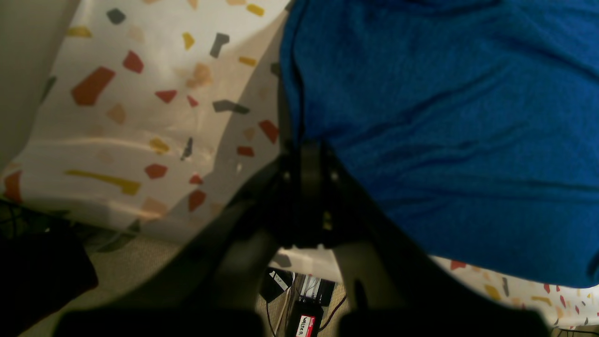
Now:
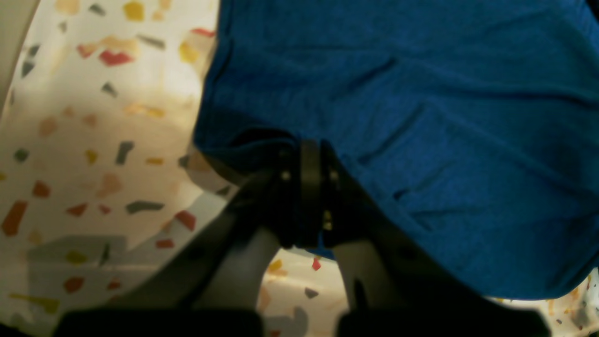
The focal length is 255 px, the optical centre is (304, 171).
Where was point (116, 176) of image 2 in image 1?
[208, 68]
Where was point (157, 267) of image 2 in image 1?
[236, 173]
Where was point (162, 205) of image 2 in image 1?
[248, 109]
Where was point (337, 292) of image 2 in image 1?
hidden
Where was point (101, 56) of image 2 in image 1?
out of view
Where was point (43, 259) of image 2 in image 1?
[126, 139]
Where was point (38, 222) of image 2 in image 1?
[126, 97]
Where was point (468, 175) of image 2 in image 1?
[536, 142]
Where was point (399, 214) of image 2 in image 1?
[471, 166]
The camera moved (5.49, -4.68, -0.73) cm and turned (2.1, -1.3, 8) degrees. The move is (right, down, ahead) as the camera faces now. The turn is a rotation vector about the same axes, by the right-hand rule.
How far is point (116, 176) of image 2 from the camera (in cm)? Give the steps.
Match in image 1: (208, 68)
Lens distortion: small
With the camera's turn undone = (208, 68) rotated by (-2.1, 1.3, -8) degrees = (203, 93)
Disparity in x = 203 − 116 = 87 px
Pixels from centre = 203 − 304 = -101 px
Depth = (focal length × move right − pixels from centre × move ahead) ÷ disparity = (255 × 5.49 − (-101) × (-0.73)) ÷ 87 = (1399.95 − 73.73) ÷ 87 = 1326.22 ÷ 87 = 15.2 cm
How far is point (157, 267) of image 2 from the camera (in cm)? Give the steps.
Match in image 1: (236, 173)
Lens distortion: small
With the camera's turn undone = (236, 173) rotated by (-2.1, 1.3, -8) degrees = (244, 191)
Disparity in x = 244 − 157 = 87 px
Pixels from centre = 244 − 304 = -60 px
Depth = (focal length × move right − pixels from centre × move ahead) ÷ disparity = (255 × 5.49 − (-60) × (-0.73)) ÷ 87 = (1399.95 − 43.8) ÷ 87 = 1356.15 ÷ 87 = 15.6 cm
